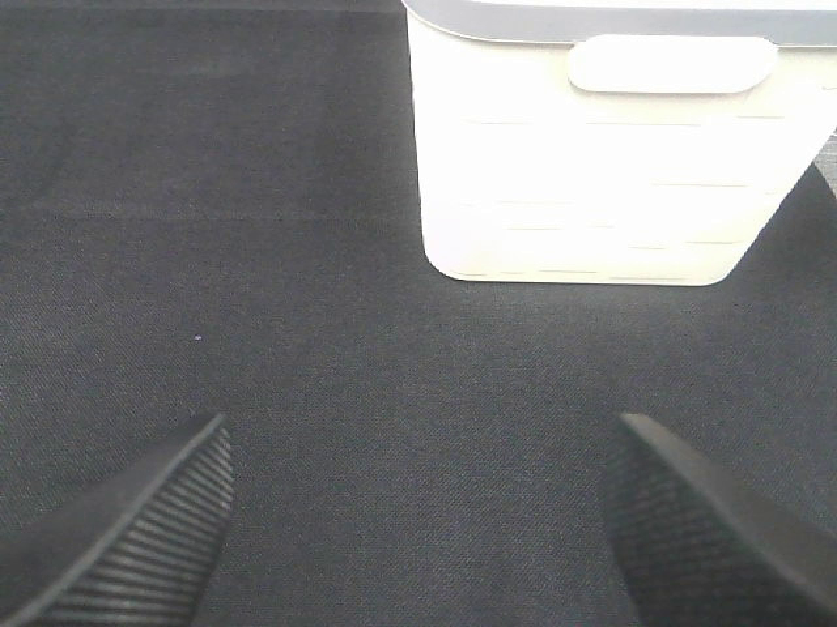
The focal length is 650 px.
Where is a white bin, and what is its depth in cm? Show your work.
Position in the image: (615, 145)
Edge pixels: (416, 143), (824, 143)
Size in pixels = 824 − 416 = 408 px
True size ≈ 21.0 cm
Depth = focal length × true size / size in pixels = 650 × 21.0 / 408 = 33.5 cm
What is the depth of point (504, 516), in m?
0.352
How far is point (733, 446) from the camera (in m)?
0.378
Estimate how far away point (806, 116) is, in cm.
32.4
